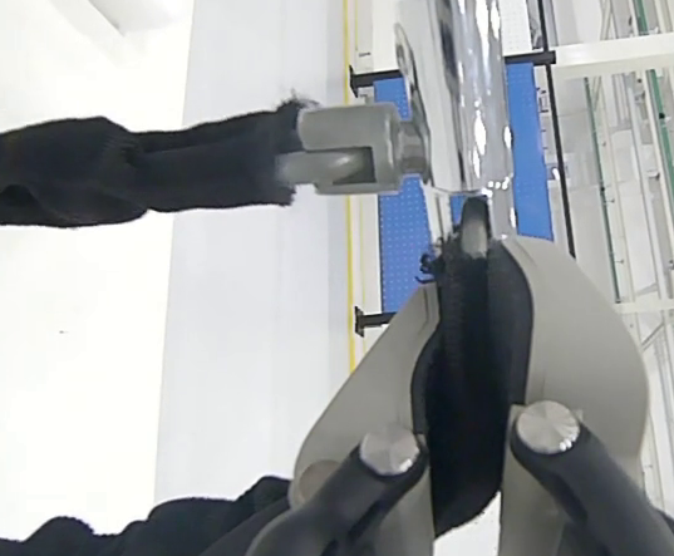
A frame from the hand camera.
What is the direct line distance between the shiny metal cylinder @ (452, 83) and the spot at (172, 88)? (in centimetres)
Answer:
Best guess: 47.9 centimetres.
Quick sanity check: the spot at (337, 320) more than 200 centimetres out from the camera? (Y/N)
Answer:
Y
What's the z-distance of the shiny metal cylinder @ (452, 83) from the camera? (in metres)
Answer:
0.107 metres, roughly.
